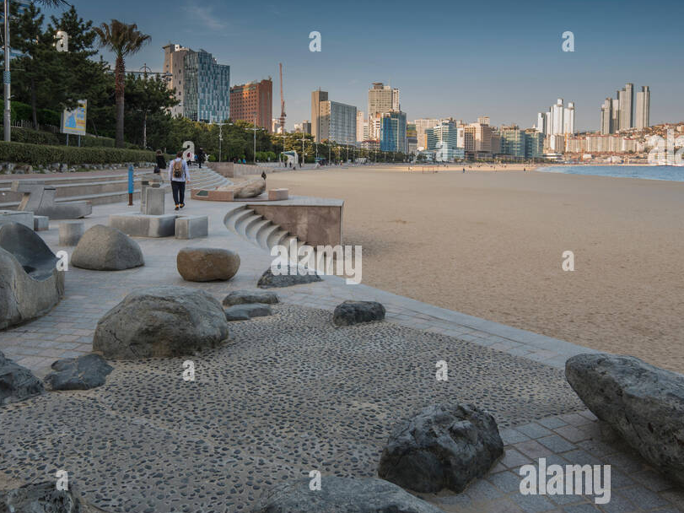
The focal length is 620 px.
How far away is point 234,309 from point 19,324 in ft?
7.45

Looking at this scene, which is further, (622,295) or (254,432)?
(622,295)

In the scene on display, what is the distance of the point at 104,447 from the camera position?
3.73 m

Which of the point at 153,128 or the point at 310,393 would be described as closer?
the point at 310,393

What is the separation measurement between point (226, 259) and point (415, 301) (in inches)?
111

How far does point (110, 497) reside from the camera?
316 cm

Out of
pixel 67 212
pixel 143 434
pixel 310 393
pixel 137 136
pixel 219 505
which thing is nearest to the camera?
pixel 219 505

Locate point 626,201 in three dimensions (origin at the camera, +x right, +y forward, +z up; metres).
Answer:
(16.05, 36.24, 3.06)

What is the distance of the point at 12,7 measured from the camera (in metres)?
42.7

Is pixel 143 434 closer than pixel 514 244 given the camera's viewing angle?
Yes

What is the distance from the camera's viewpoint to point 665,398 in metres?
3.58

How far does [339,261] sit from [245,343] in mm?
9051

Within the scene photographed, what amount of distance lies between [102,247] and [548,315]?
6782 mm

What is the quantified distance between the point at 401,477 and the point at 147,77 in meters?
65.9

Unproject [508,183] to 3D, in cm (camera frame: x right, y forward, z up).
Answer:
(1646, 6298, 711)

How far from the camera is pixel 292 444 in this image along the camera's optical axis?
391 cm

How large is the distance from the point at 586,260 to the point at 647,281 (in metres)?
2.71

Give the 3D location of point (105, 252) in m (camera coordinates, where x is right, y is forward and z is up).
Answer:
(-3.62, 9.42, 0.05)

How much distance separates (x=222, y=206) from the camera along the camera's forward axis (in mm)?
21164

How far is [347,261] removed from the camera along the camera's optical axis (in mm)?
14952

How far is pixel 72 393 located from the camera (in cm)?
455

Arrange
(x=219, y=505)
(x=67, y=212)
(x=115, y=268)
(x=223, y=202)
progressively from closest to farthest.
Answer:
(x=219, y=505) < (x=115, y=268) < (x=67, y=212) < (x=223, y=202)

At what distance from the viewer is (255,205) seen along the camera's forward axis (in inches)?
785
